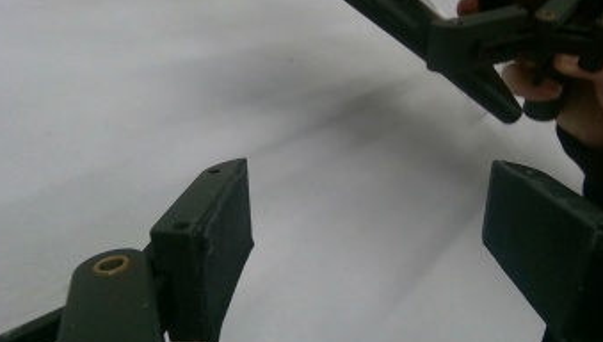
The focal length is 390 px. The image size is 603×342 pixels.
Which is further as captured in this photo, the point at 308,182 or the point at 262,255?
the point at 308,182

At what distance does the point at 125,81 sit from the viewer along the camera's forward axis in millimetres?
200

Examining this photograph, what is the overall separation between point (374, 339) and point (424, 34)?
14.5cm

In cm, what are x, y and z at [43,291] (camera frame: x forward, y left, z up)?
(14.0, 9.0, -4.2)

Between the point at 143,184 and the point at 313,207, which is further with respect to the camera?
the point at 313,207

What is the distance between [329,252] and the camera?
202 mm

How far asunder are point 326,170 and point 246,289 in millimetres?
88

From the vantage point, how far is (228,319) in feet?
0.53

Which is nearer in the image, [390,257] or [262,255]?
[262,255]

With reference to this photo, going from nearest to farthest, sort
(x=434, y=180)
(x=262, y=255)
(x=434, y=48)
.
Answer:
(x=434, y=48), (x=262, y=255), (x=434, y=180)

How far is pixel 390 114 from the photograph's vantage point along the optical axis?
0.948 feet

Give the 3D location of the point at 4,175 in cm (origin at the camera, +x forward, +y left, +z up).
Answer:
(15.4, 11.2, -0.2)

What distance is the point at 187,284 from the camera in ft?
0.22

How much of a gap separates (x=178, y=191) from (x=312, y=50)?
0.16 meters

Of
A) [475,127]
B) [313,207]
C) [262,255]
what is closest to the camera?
[262,255]

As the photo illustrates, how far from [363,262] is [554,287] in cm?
13.6

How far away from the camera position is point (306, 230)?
20.2 cm

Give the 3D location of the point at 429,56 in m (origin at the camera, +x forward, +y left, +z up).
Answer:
(0.167, -0.056, 0.050)

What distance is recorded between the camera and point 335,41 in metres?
0.30

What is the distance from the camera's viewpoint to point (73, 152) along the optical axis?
17.0cm

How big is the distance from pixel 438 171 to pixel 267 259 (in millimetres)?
157

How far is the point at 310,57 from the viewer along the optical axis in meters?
0.28

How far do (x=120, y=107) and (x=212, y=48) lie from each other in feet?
0.24
